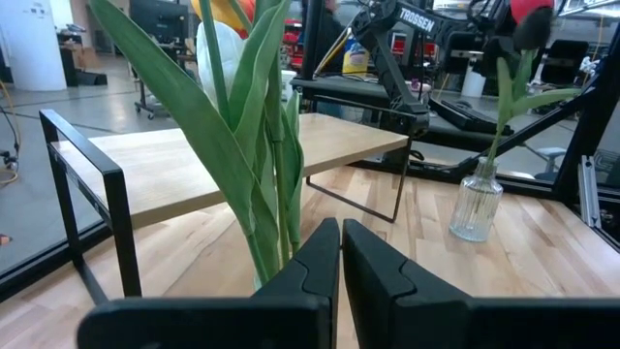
distance from camera to the thin stem near [225, 111]?
Options: 55.4 centimeters | 26.8 centimeters | 13.0 centimeters | 6.3 centimeters
Answer: 13.0 centimeters
How far ahead of the fingertips, in the direction they point, is the leaf near [530, 102]?
Options: 18.5 centimeters | 10.2 centimeters | 61.3 centimeters | 33.7 centimeters
Answer: 33.7 centimeters
Which way is the thin stem near [225, 111] from the gripper, left or right?
Options: left | right
Answer: left
